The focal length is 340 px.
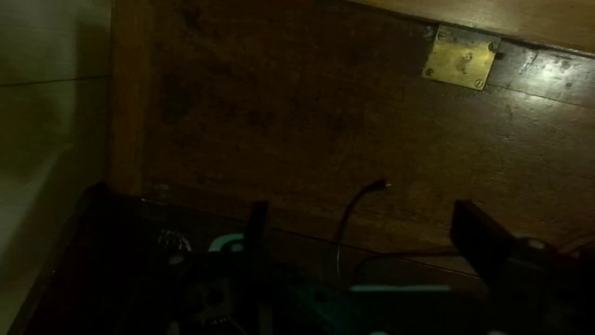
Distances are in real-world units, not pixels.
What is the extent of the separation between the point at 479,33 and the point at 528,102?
0.11m

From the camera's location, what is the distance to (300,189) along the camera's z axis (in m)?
0.49

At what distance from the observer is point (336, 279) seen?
21.28 inches

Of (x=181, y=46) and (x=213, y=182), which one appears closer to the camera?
(x=181, y=46)

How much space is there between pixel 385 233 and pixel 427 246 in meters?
0.07

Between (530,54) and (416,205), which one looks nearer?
(530,54)

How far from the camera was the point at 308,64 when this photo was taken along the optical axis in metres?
0.44

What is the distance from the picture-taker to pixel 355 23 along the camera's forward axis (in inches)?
16.47

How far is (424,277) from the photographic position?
20.73 inches

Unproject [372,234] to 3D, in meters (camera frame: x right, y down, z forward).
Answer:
(0.109, 0.097, 0.508)

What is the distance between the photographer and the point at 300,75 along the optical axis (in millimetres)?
444

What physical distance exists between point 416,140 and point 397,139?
25mm

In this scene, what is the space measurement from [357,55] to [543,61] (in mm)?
223

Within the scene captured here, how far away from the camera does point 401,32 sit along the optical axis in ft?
1.37

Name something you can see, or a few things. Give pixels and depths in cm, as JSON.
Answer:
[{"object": "desk", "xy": [278, 116], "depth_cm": 46.4}]

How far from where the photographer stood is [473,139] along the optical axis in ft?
1.48

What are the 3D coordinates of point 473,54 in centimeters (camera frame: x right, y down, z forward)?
(21.4, -14.0, 41.7)

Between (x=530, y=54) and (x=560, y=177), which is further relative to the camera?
(x=560, y=177)
